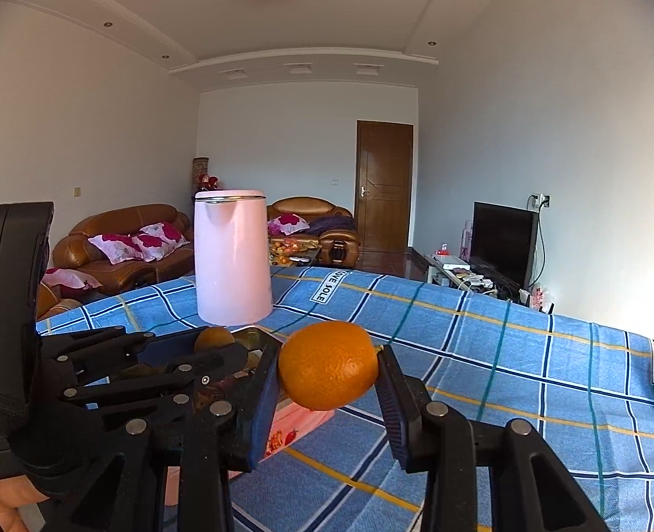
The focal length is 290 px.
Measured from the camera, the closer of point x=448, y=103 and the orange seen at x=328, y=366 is the orange seen at x=328, y=366.
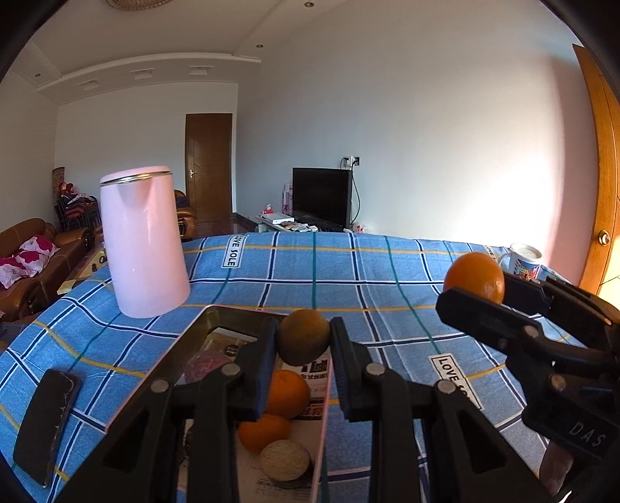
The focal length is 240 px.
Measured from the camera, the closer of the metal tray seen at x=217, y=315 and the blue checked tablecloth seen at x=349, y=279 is the metal tray.
